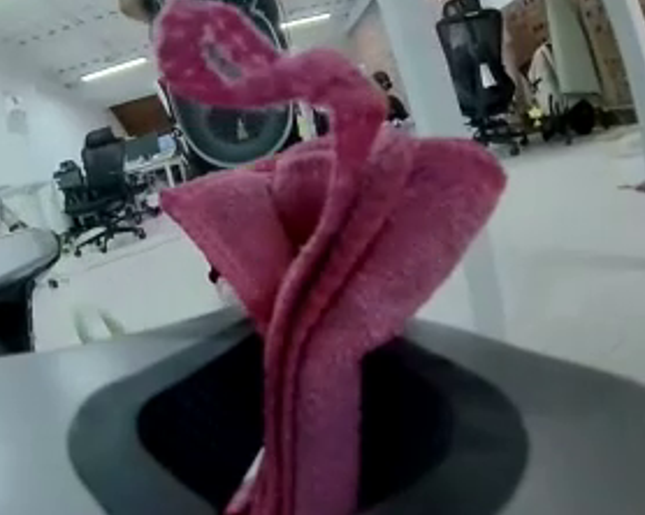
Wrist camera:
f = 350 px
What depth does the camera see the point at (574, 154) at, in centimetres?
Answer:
Depth: 173.7 centimetres.
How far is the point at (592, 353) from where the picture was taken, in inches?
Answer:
Close to 21.4 inches.
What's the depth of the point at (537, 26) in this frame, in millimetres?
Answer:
The depth is 2151 millimetres.
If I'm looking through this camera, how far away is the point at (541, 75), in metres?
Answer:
1.807 metres.
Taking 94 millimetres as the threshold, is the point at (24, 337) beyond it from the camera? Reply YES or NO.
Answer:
YES
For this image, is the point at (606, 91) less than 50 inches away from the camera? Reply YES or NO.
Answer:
NO
